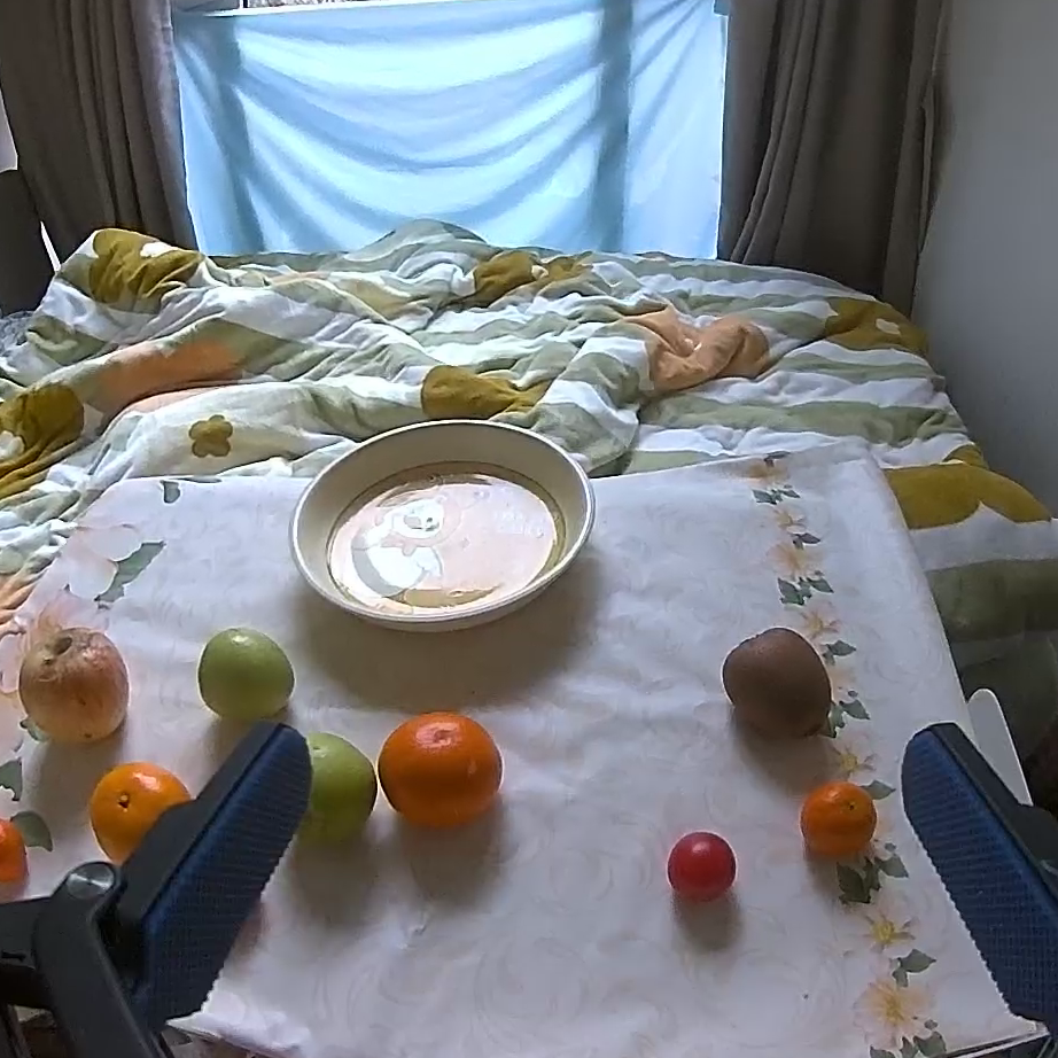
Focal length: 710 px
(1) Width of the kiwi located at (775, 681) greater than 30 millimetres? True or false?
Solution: true
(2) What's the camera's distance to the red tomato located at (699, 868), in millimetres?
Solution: 286 millimetres
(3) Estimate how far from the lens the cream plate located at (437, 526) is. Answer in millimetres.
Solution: 474 millimetres
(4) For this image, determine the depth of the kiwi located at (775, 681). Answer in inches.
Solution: 13.8 inches
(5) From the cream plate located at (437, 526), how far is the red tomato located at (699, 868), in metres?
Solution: 0.288 metres
